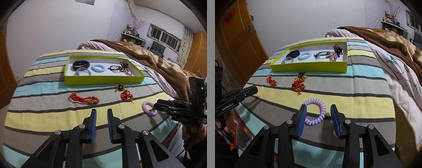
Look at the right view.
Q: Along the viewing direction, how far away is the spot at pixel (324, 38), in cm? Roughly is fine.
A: 42 centimetres
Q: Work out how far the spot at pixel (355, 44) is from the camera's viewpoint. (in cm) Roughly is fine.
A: 30 centimetres
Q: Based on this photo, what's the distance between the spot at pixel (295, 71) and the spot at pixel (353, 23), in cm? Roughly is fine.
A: 165 centimetres
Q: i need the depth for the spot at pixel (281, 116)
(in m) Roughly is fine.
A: 0.15 metres
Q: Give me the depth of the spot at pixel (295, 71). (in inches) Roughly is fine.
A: 10 inches
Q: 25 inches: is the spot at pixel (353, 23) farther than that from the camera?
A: Yes
